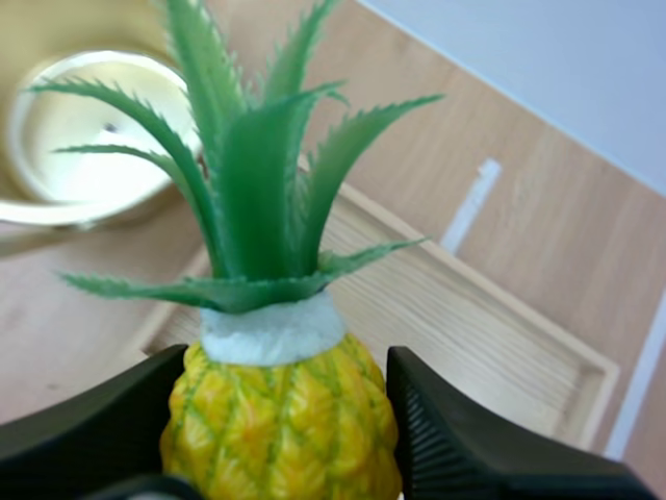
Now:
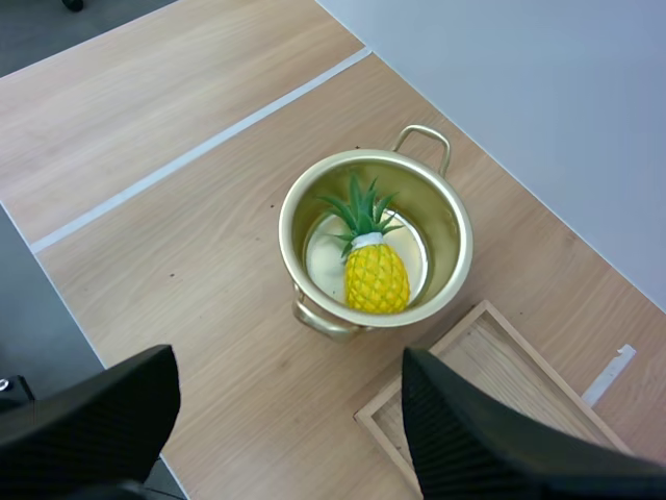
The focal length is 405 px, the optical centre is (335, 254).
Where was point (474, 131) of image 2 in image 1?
out of view
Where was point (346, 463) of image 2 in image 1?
hidden
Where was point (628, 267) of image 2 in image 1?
[477, 60]
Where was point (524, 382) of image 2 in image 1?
[363, 242]
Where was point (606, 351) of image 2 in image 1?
[465, 175]
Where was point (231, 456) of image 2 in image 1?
out of view
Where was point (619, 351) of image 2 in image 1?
[481, 171]
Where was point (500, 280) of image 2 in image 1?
[314, 117]
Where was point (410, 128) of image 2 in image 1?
out of view
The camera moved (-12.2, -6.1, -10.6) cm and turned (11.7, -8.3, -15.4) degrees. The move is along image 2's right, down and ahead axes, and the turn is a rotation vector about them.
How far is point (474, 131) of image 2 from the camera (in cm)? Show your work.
In image 1: out of view, so can't triangulate
Depth ≈ 47.8 cm
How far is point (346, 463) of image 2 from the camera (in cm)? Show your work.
In image 1: hidden, so can't triangulate
Depth ≈ 34.0 cm
